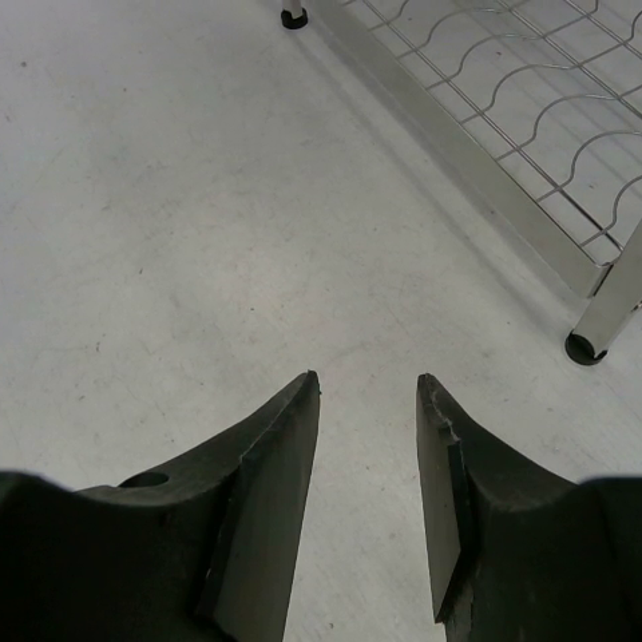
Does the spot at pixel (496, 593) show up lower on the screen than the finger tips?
yes
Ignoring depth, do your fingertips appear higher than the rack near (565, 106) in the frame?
no
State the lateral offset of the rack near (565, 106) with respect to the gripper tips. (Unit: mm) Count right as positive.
+140
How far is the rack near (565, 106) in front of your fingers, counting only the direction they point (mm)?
303
